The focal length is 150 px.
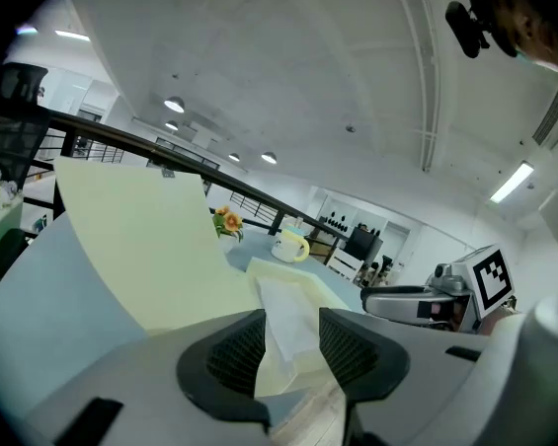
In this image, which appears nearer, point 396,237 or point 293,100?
point 293,100

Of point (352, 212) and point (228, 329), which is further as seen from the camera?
point (352, 212)

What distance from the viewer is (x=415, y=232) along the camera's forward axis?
3349 mm

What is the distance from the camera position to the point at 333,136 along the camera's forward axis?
146.62 inches

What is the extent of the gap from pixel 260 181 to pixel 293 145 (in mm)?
2161

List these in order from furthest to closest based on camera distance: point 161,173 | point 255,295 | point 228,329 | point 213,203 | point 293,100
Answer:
point 213,203 → point 293,100 → point 255,295 → point 161,173 → point 228,329

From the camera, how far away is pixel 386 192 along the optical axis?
3.146 metres

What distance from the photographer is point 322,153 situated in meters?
4.511

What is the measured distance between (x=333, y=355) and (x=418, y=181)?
4.303m

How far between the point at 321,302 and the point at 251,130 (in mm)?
5910

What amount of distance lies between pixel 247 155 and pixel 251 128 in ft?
5.761

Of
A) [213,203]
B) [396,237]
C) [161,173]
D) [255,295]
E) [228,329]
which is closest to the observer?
[228,329]

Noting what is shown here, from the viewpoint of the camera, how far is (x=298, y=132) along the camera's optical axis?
425.4 cm

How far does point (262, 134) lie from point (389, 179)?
4.379 metres

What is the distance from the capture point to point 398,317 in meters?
0.114

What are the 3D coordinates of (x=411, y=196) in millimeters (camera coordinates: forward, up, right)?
(2735, 684, 3076)

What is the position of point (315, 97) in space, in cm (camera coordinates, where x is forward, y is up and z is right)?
(268.6, 275.8, 72.4)

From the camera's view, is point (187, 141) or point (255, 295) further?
point (187, 141)

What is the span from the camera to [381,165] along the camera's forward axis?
10.871 feet

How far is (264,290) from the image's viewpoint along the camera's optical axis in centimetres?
35.7

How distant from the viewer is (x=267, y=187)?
6.224 m

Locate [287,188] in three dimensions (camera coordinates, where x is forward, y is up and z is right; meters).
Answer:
(5.487, 1.270, 0.320)

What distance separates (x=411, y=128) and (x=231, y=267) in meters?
3.752
